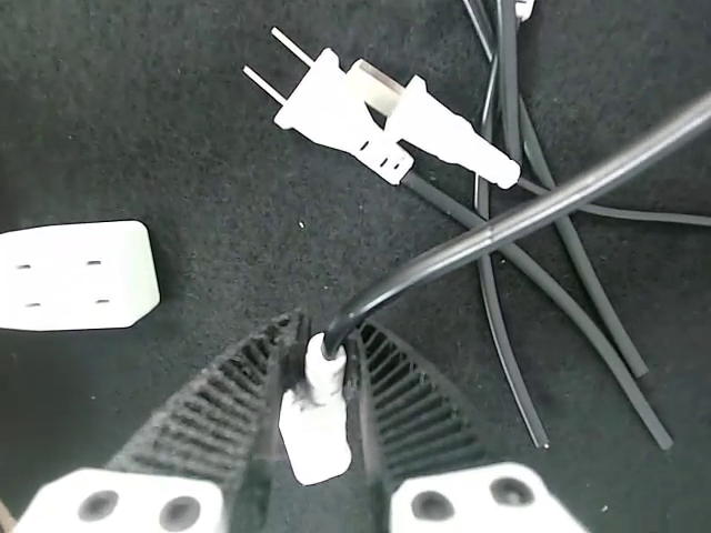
dist the loose two-prong plug at (329, 110) to the white plug at (313, 428): 8.4 cm.
estimated depth of the surface at (279, 49): 14.2 cm.
closest to lens, the surface at (689, 433) or the loose two-prong plug at (329, 110): The loose two-prong plug at (329, 110).
depth at the white plug at (313, 428): 13.0 cm.
